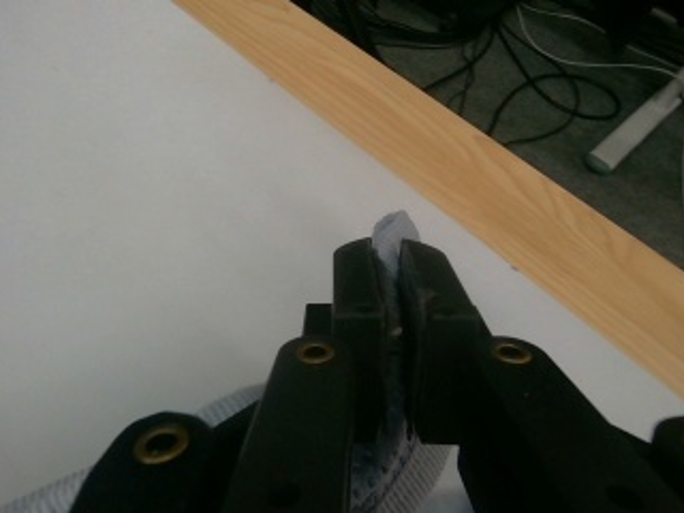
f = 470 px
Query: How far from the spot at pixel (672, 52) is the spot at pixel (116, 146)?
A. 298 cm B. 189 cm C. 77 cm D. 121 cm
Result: B
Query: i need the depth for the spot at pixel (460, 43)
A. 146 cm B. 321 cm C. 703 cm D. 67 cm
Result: A
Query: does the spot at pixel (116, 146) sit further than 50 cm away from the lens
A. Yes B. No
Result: B
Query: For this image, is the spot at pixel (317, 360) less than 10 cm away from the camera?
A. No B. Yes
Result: B
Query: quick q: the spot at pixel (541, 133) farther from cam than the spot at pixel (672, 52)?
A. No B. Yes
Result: A
